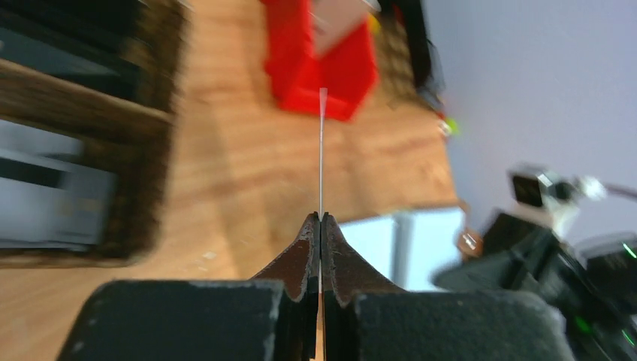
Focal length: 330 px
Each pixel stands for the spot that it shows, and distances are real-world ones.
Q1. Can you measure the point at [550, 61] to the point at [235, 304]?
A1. Approximately 76.4 cm.

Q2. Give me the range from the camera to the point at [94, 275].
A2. Depth: 23.4 cm.

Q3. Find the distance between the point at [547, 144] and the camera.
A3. Roughly 63.9 cm.

